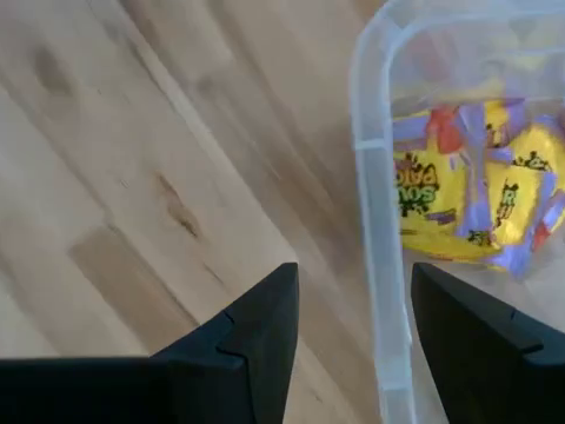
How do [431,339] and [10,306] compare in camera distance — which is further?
[10,306]

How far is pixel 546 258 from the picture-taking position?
0.275 metres

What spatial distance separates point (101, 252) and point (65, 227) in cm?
3.0

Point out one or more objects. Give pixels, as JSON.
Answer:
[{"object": "clear plastic bin", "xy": [371, 177]}]

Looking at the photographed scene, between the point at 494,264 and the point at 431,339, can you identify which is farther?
the point at 494,264

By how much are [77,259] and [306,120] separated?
19.2 centimetres

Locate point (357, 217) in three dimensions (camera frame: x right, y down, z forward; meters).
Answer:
(0.056, 0.004, 0.279)

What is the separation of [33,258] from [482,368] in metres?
0.309

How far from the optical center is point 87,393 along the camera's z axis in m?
0.038

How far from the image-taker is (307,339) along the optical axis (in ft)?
0.951

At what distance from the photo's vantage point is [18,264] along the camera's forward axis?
291mm

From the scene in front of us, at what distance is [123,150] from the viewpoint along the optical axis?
28.0 cm

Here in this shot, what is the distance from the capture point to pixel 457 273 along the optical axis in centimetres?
27.9

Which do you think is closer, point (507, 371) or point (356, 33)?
point (507, 371)

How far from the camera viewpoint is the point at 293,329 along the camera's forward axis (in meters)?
0.096

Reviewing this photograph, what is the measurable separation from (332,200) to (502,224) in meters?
0.118

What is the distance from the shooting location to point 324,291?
286mm

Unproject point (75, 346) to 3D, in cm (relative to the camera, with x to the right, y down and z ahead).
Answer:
(-15.0, 9.9, 29.7)
